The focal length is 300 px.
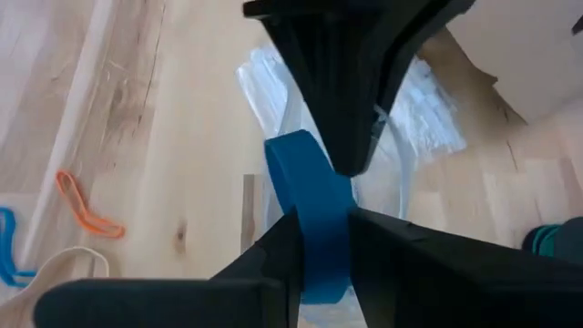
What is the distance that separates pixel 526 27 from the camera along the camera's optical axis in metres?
0.276

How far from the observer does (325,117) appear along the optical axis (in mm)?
122

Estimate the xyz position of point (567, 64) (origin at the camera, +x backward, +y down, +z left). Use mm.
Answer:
(-281, -97, -263)

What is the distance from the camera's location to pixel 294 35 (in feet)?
0.354

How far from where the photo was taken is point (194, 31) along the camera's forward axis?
1.044 feet

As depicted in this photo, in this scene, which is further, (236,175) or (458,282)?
(236,175)

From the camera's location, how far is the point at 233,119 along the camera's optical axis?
283 millimetres

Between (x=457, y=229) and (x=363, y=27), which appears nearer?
(x=363, y=27)

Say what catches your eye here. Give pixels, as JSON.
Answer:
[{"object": "wide blue rubber band", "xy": [314, 183]}]

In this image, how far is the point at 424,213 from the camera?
0.840ft

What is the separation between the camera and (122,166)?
0.265 m

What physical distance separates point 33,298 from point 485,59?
41.6 cm

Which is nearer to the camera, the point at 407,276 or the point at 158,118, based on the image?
the point at 407,276

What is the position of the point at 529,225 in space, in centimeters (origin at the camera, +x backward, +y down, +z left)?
(-25.5, 5.3, -20.6)

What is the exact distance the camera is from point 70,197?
25.4 cm

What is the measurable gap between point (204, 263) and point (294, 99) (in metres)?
0.169

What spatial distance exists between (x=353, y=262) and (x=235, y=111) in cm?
22.5

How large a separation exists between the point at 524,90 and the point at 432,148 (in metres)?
0.093
